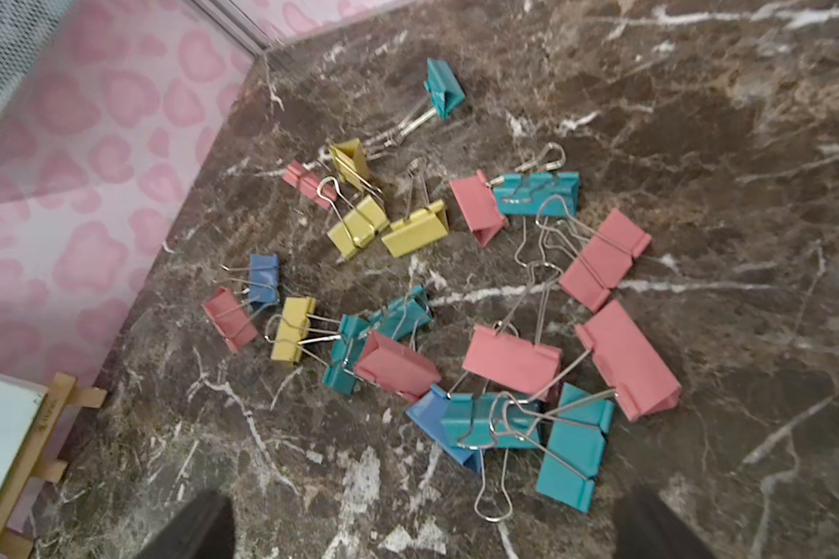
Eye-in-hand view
(1) If I flick the pink clip @ (633, 368) sideways toward whichever left-or-right border of the image is farthest, does it go left or right?
Solution: left
(2) To keep a tool well away from the yellow clip @ (422, 226), on which side of the pink clip @ (633, 368) should it wait, left or right in the image?
Solution: right
